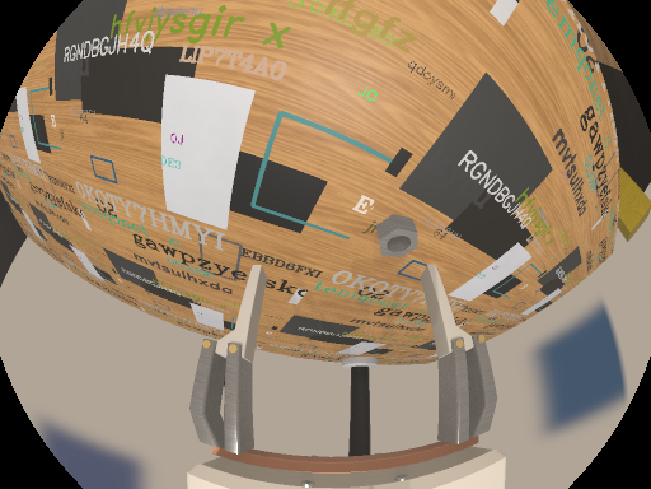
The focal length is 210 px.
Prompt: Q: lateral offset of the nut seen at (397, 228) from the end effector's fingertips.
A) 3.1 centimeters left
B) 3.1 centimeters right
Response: B)

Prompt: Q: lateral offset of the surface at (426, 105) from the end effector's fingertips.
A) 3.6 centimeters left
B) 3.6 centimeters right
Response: B)

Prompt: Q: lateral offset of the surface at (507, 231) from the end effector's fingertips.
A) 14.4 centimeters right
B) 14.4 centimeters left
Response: A)

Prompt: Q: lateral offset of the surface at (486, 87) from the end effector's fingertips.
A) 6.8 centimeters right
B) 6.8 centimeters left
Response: A)

